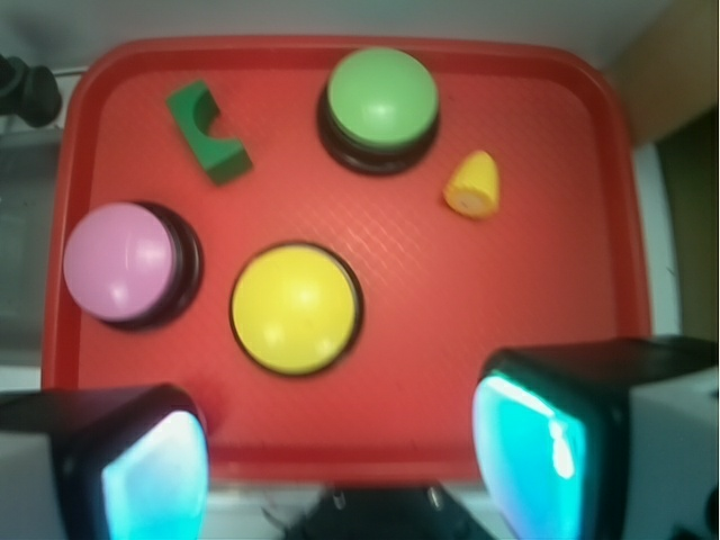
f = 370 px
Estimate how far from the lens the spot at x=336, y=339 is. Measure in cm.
23.2
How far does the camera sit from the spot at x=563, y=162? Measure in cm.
27.5
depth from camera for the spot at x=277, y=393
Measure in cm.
25.2
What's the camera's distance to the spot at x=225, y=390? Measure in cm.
25.2
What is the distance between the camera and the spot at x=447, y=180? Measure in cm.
27.1
